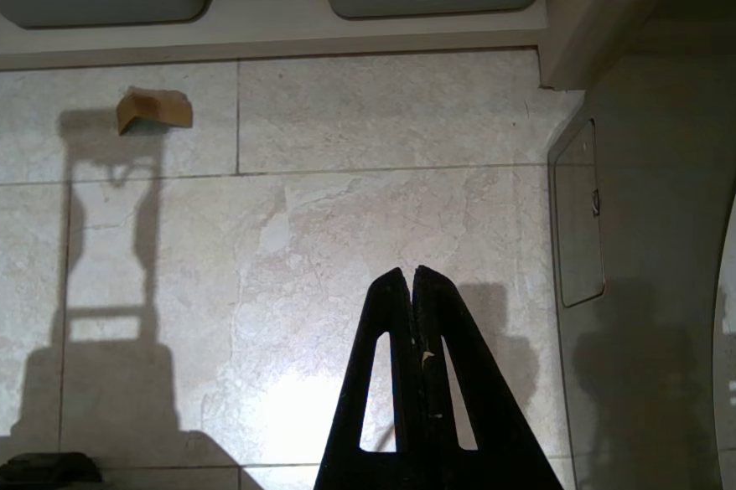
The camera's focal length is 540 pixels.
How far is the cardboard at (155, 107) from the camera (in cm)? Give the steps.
Actual size ≈ 8.1 cm
Opposite edges: (117, 112), (189, 104)
Size in the image = sqrt((189 - 117)^2 + (112 - 104)^2) = 72 px
Depth = focal length * actual size / size in the image = 540 * 8.1 / 72 = 60.8 cm
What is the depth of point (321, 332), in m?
0.610
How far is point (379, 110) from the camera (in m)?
0.639
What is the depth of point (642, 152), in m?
0.392
